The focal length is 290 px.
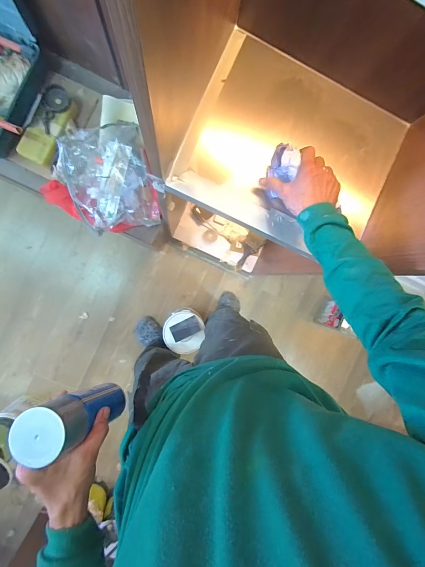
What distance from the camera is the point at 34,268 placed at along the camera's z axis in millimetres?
1400

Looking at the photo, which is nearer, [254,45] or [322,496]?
[322,496]

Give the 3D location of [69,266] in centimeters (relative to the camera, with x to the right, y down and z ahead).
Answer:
(-67.8, -8.0, 138.4)

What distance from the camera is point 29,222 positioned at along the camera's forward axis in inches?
53.20

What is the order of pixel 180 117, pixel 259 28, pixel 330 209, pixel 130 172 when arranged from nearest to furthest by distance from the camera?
pixel 330 209, pixel 259 28, pixel 180 117, pixel 130 172

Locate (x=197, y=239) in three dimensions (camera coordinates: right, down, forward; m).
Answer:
(-0.067, -0.201, 1.342)

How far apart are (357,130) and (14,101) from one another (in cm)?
93.2

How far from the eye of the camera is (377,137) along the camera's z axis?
1.936 feet

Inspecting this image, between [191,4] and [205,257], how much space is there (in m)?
0.939

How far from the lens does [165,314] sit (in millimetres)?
1446

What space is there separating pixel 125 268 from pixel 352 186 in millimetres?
1067

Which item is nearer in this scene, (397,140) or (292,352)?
(397,140)

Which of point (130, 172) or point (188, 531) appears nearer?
point (188, 531)

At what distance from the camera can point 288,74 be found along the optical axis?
56.7 centimetres

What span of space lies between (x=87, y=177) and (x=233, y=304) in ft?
2.752

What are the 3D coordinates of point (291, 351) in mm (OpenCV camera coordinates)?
(417, 362, 1541)

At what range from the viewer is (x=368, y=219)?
59.9cm

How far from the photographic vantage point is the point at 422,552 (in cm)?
16.0

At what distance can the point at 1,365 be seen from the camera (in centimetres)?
139.1

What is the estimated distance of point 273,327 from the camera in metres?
1.554

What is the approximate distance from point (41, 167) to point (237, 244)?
818 mm

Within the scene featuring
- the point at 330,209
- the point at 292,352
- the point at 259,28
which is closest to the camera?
the point at 330,209

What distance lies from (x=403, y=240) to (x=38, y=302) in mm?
1485
